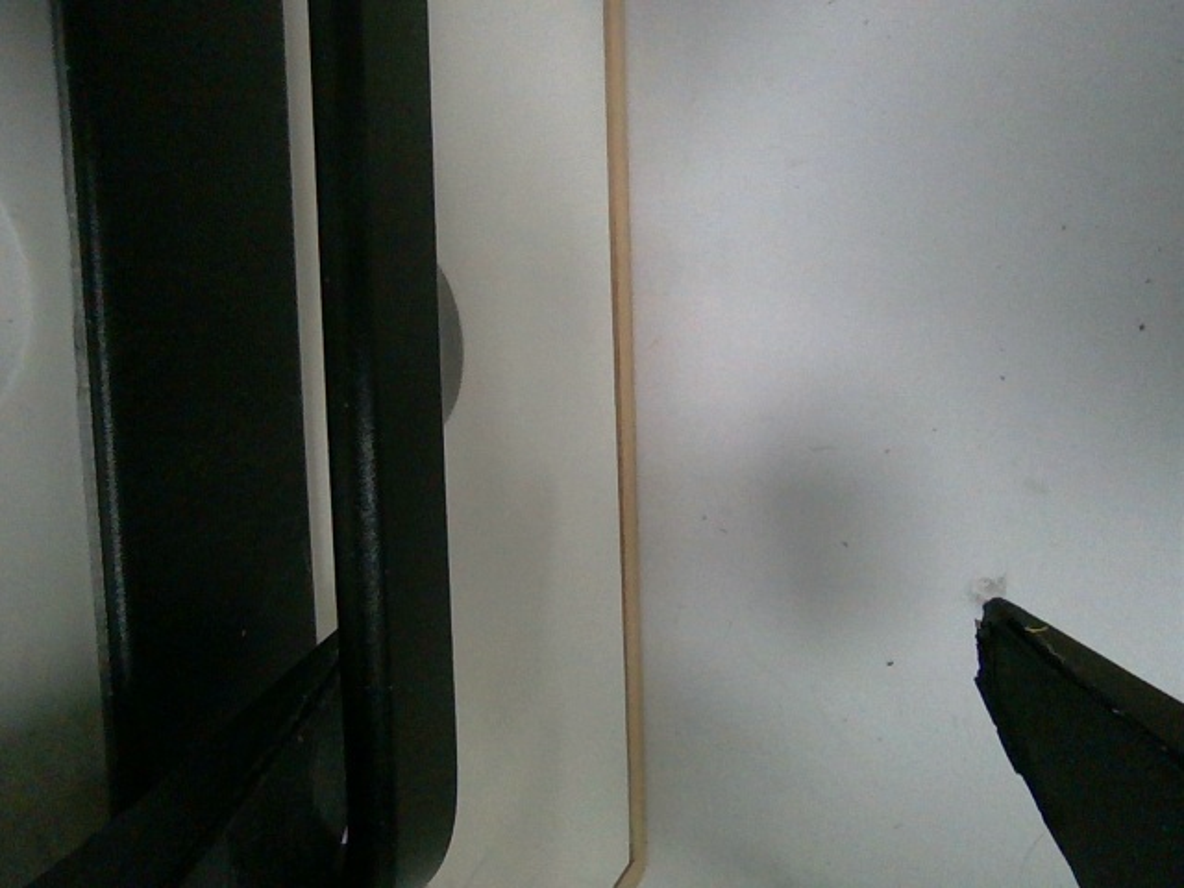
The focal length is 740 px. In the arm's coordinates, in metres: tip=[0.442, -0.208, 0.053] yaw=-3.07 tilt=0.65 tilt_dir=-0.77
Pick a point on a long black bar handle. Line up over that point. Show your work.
Long black bar handle: pixel (380, 465)
Where the gripper would land: (812, 512)
Error right in the picture ≈ -0.022 m
Error up in the picture ≈ 0.021 m
Picture right, in the arm's axes = (cos(yaw), sin(yaw)) = (cos(-3.07), sin(-3.07)) = (-0.997, -0.072)
Picture up, in the arm's axes = (-sin(yaw), cos(yaw)) = (0.072, -0.997)
Move = error right · picture right + error up · picture up = -0.022 · (-0.997, -0.072) + 0.021 · (0.072, -0.997) = (0.023, -0.019) m
New position = tip + move = (0.442, -0.208) + (0.023, -0.019) = (0.465, -0.227) m
Distance to move = √(0.023² + (-0.019)²) = 0.030 m
Already lined up (within 0.02 m)? 0.030 ≥ 0.02, so no
